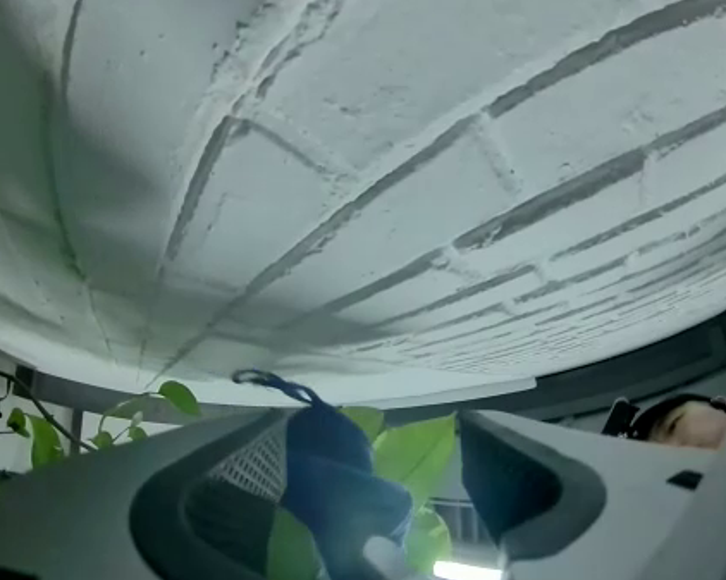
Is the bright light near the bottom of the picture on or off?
Switched on
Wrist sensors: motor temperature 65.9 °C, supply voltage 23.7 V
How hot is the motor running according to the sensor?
The motor temperature reads 65.9 °C.
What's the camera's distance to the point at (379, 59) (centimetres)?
From the look of it, the point at (379, 59) is 6.3 centimetres from the camera.
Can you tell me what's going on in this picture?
A gripper's two jaws are around a dark blue object with a loop, with green leaves nearby, a white-painted brick surface filling the upper part, and part of a person's face at the right edge.
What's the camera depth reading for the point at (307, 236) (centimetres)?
The estimated depth of the point at (307, 236) from the camera is 14.0 centimetres.
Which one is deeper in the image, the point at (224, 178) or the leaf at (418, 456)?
Comparing the leaf at (418, 456) with the point at (224, 178), the object at greater depth is the leaf at (418, 456).
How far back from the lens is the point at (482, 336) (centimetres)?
From where the picture was taken, the point at (482, 336) is about 35.7 centimetres away.
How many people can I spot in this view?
There is one person, only partly in view.
